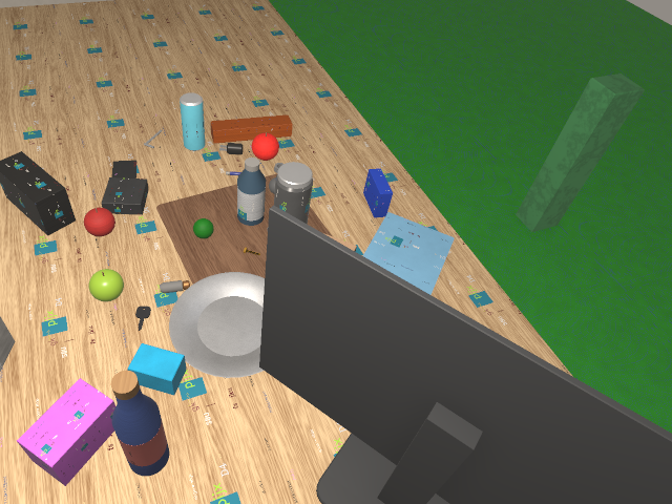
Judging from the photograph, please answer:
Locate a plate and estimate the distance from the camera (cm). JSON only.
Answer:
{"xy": [221, 324], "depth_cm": 92.7}

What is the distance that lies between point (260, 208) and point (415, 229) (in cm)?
33.8

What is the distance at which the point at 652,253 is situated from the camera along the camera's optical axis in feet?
8.313

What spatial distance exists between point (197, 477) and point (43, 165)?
2.676 feet

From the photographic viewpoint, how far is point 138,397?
0.608m

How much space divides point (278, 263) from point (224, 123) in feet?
2.606

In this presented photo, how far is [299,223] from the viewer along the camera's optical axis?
541mm

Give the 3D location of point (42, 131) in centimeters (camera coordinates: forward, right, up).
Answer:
(122.7, -72.7, 29.8)

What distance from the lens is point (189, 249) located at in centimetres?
104.2

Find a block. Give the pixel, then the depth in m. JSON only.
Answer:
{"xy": [159, 369], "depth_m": 0.802}

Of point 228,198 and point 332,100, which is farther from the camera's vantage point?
point 332,100

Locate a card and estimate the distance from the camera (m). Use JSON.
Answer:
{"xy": [124, 169], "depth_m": 1.175}

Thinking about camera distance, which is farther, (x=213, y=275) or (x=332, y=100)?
(x=332, y=100)

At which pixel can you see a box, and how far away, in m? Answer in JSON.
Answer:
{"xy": [35, 192], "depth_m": 0.961}

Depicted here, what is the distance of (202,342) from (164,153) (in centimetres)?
55.5

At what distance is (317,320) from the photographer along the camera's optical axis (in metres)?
0.625

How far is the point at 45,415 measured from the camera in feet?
2.298

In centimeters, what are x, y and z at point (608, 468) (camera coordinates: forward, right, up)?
(49.4, 24.9, -19.9)

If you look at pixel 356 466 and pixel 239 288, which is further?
pixel 239 288

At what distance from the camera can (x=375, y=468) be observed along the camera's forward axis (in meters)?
0.791

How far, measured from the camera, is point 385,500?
75.0 centimetres
